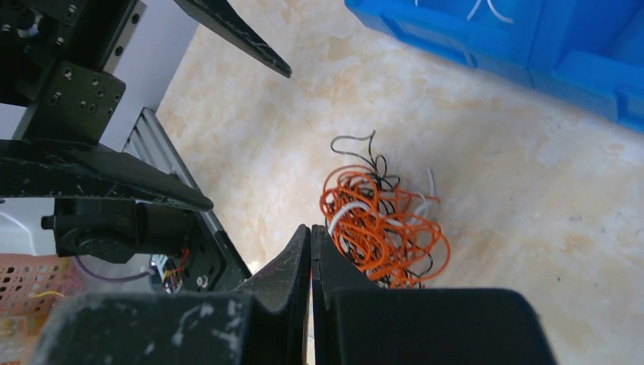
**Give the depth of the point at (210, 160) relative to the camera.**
The estimated depth of the point at (210, 160) from the camera is 17.5 in.

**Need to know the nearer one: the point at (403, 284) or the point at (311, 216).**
Out of the point at (403, 284) and the point at (311, 216), closest to the camera is the point at (403, 284).

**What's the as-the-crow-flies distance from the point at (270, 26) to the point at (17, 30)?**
The estimated distance from the point at (17, 30) to the point at (270, 26) is 12.5 in.

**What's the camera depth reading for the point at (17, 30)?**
The depth of the point at (17, 30) is 5.4 in.

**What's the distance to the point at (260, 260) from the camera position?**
Along the camera's viewing axis, the point at (260, 260) is 13.7 in out.

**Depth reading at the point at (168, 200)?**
In camera coordinates, the point at (168, 200) has a depth of 6.8 in.

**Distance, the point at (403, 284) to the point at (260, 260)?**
The point at (260, 260) lies at a distance from the point at (403, 284) of about 6.9 in.

